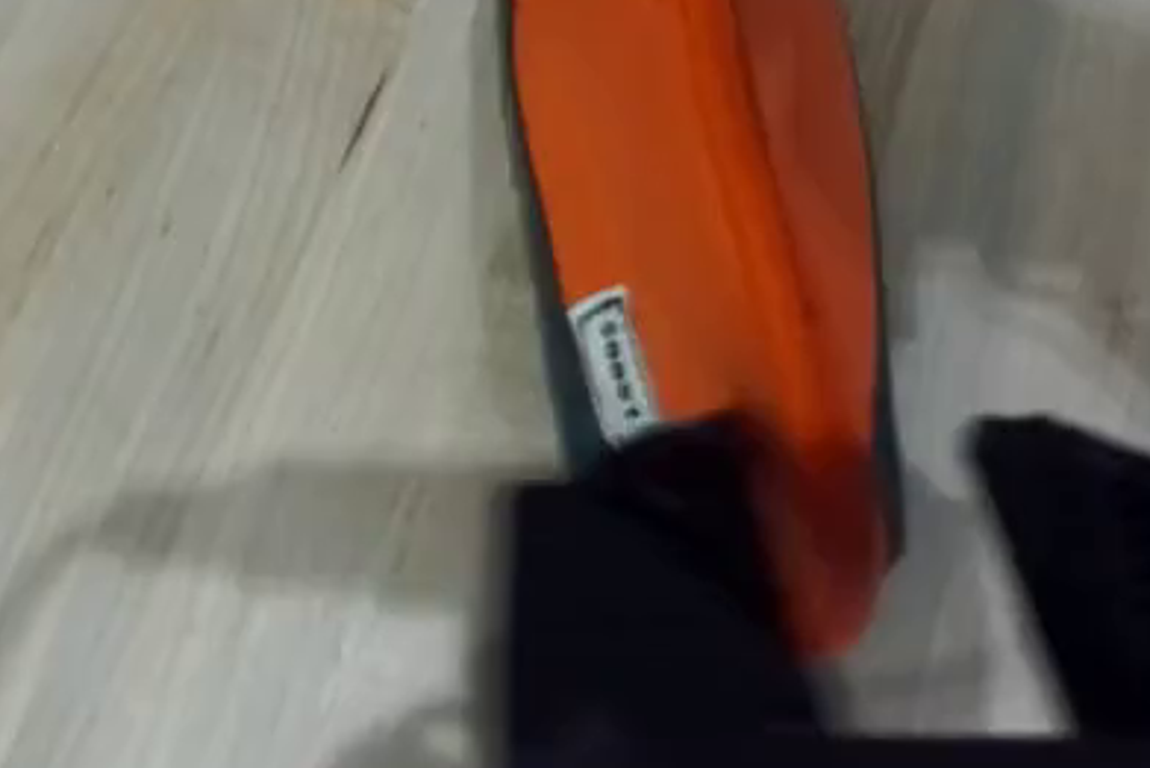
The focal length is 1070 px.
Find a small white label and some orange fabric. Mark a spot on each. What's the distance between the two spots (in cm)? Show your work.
Small white label: at (601, 316), depth ≈ 22.8 cm
Orange fabric: at (677, 36), depth ≈ 20.4 cm
Difference in the image plane ≈ 5.4 cm
Depth difference = 22.8 - 20.4 = 2.4 cm
Total distance = sqrt(difference in the image plane^2 + depth difference^2) = sqrt(5.4^2 + 2.4^2) = 5.9 cm
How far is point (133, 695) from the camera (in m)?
0.24
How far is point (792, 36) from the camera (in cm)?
21.9
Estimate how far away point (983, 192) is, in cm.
30.0
